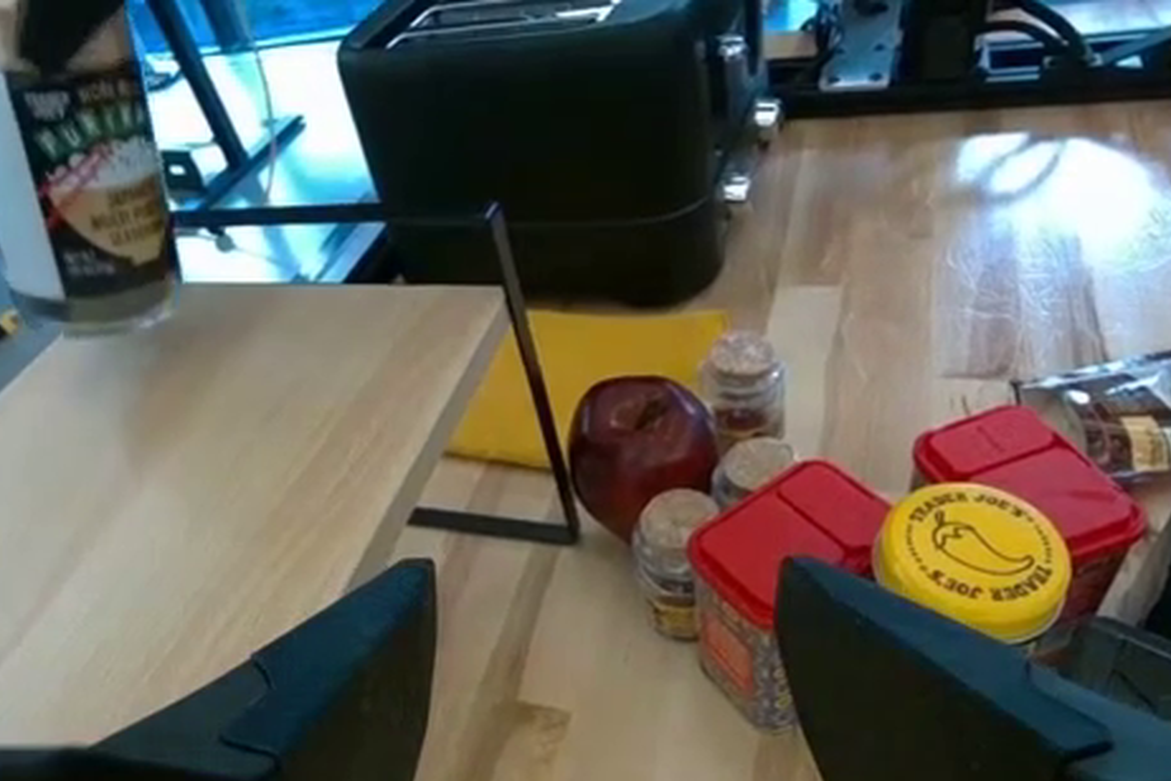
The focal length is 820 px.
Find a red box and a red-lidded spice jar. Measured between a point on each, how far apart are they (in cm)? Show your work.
Red box: at (1002, 452), depth ≈ 28.1 cm
Red-lidded spice jar: at (809, 516), depth ≈ 28.1 cm
Difference in the image plane ≈ 7.1 cm
Depth difference = 28.1 − 28.1 = 0.0 cm
Distance = √(difference in the image plane² + depth difference²) = √(7.1² + 0.0²) = 7.1 cm
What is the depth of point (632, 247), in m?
0.491
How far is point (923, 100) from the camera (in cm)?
60.3
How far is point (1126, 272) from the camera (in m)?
0.449
